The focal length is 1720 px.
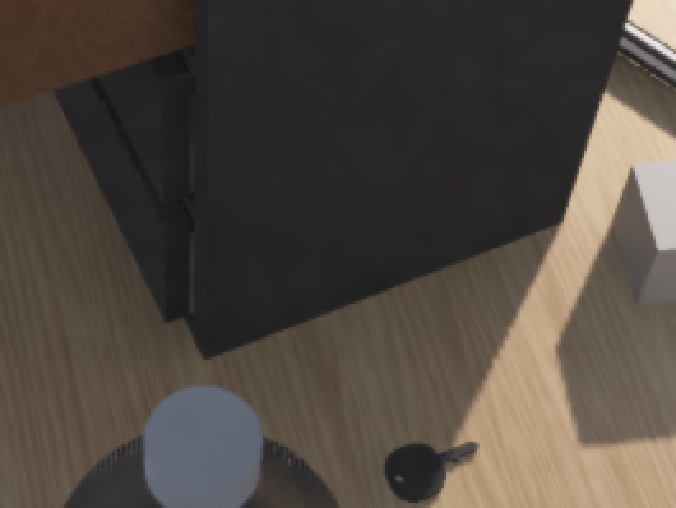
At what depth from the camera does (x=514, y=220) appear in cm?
83.3

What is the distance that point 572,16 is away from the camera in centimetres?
70.6

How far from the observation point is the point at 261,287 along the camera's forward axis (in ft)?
2.53

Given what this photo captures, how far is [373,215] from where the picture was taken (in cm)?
76.5

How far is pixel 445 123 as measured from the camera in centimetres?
72.9

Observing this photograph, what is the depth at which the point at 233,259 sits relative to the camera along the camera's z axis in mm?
740

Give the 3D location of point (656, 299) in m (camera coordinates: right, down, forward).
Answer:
(0.154, 0.022, 0.835)

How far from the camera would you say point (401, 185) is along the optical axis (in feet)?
2.48

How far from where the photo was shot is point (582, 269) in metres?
0.85

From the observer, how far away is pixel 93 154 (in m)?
0.82

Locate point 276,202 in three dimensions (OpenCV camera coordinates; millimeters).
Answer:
(-26, -21, 718)
